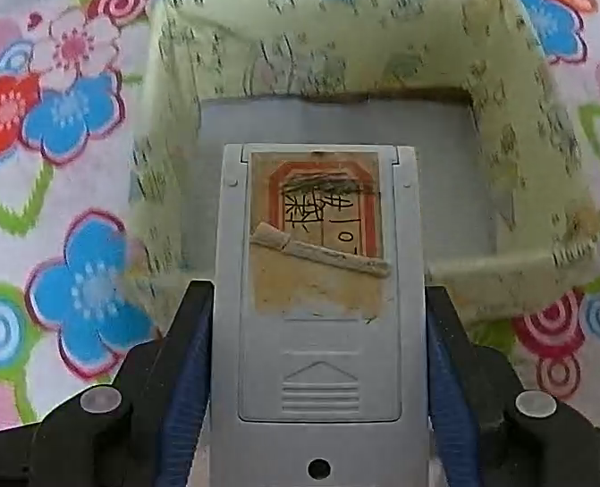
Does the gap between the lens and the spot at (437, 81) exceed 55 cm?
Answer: No.
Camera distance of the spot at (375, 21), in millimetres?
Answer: 269 mm.
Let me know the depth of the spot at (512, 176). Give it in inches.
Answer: 11.0 in.
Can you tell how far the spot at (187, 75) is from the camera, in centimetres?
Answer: 28.3 cm.
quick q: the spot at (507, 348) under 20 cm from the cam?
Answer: No.
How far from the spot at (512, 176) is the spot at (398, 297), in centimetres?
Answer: 20.0 cm.
